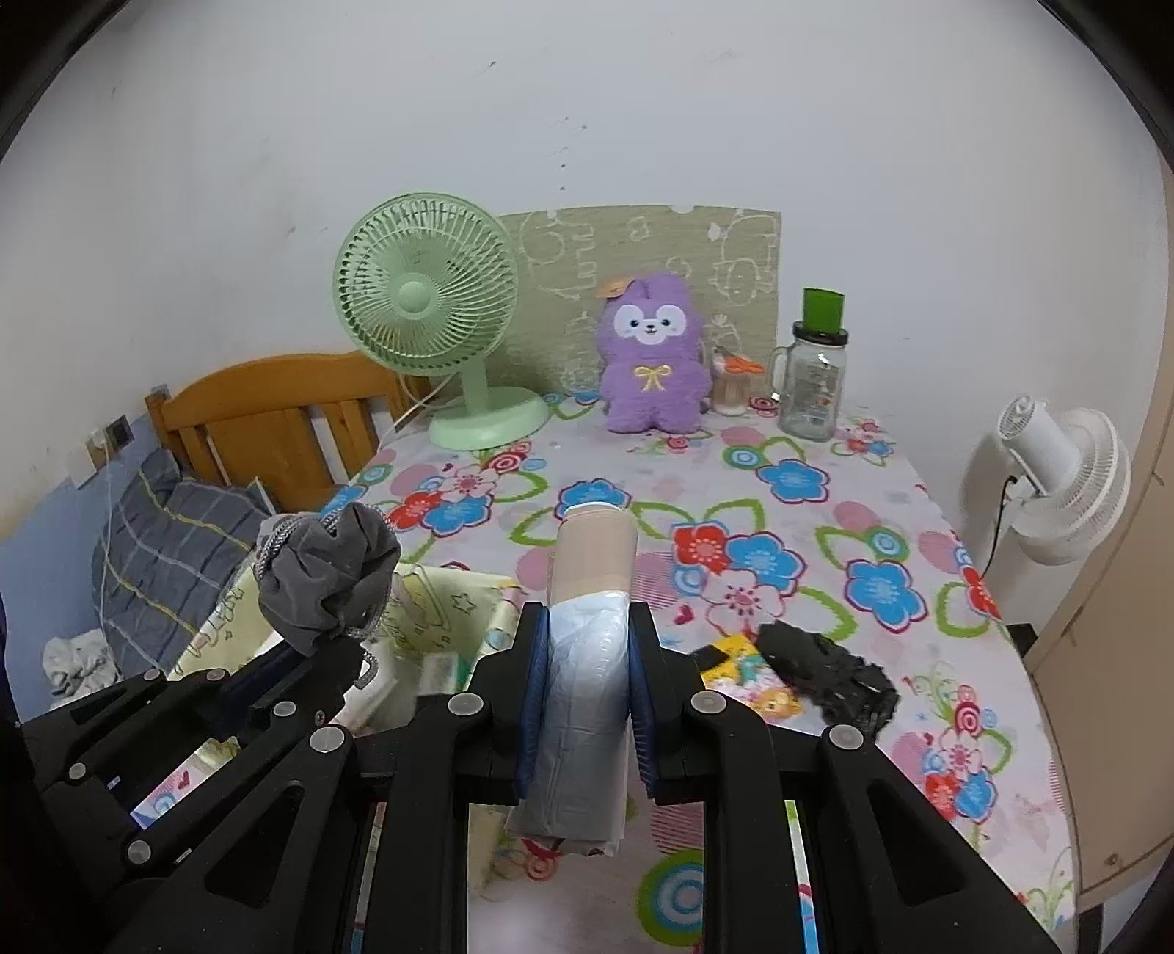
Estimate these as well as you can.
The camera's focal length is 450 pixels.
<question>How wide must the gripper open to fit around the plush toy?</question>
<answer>It measures about 4.9 inches.</answer>
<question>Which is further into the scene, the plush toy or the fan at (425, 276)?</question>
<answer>That's the plush toy.</answer>
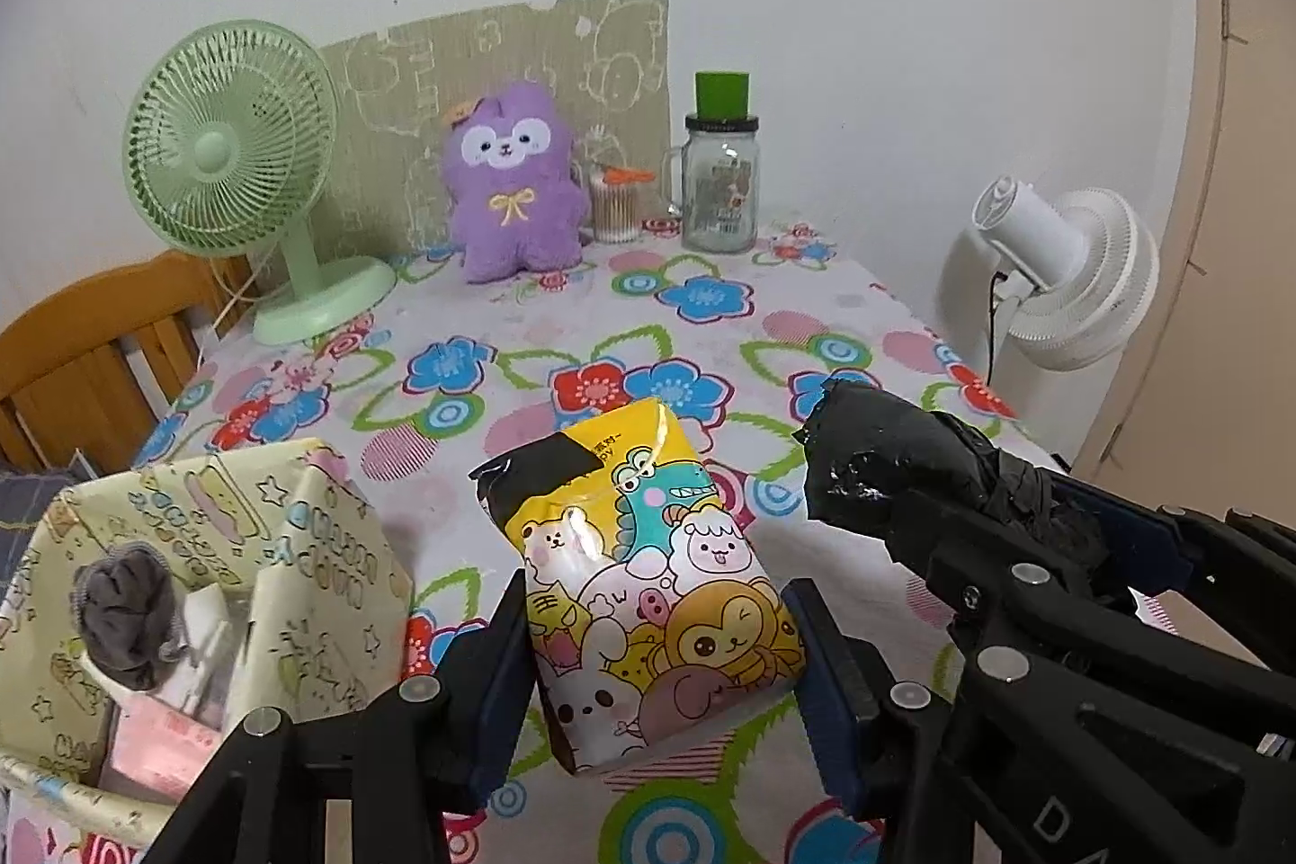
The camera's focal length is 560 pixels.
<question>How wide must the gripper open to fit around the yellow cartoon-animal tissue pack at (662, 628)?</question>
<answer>It measures about 1.8 inches.</answer>
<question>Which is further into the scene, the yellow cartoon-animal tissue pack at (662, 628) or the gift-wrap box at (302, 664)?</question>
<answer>That's the gift-wrap box.</answer>
